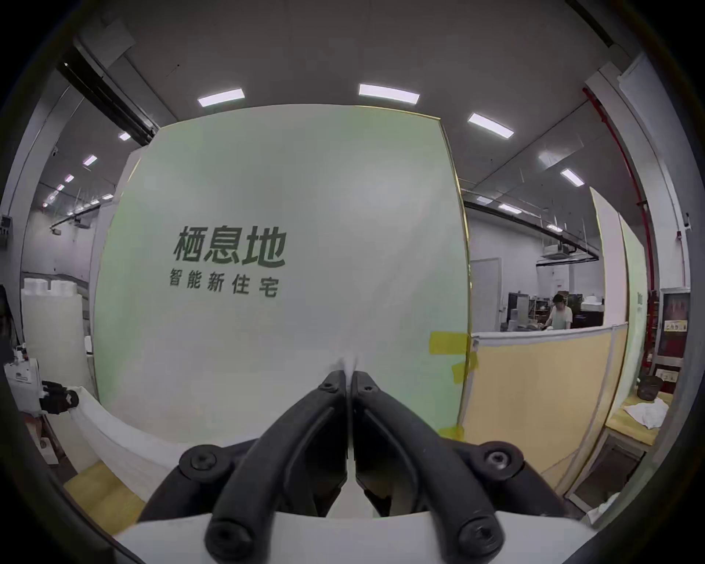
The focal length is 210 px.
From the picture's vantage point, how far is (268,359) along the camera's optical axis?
38.4 cm

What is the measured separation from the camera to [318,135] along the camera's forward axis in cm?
49.5

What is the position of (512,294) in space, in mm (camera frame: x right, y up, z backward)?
(5937, -435, -6331)

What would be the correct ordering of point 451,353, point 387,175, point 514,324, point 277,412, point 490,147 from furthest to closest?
point 514,324 → point 490,147 → point 387,175 → point 451,353 → point 277,412

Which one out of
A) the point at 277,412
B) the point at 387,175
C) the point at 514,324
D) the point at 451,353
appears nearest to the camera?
the point at 277,412

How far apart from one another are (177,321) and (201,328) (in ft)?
0.247

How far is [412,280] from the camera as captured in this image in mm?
441

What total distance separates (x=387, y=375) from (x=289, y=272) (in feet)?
0.964

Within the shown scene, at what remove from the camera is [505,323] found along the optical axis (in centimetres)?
660.7

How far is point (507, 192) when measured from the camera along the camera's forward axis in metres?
4.530

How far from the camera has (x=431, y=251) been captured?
0.458 meters

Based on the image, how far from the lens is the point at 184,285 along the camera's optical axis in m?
0.389

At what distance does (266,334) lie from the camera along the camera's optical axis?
1.289 feet

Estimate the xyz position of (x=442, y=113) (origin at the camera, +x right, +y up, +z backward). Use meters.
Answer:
(1.905, 3.594, -3.222)

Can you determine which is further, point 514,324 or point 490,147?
point 514,324

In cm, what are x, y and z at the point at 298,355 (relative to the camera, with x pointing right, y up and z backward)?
(-10.8, -14.6, -39.2)

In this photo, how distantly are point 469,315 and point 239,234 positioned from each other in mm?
564

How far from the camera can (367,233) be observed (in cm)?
45.2

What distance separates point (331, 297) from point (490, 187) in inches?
266.07

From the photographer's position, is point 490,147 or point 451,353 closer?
point 451,353

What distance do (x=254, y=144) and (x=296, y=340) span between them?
21.53 inches

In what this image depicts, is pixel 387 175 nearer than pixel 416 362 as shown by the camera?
No

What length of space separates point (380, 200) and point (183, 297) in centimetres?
52.3
